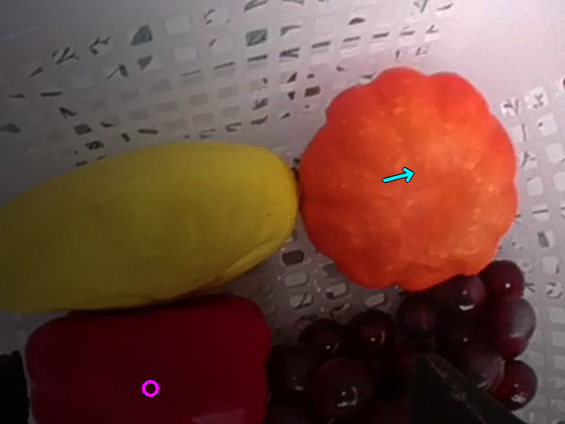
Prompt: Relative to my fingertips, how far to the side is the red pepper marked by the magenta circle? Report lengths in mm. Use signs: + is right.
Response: -20

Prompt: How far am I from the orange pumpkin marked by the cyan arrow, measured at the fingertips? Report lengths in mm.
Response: 83

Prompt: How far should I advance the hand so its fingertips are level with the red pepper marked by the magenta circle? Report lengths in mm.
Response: 21

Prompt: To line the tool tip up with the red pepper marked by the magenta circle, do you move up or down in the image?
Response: down

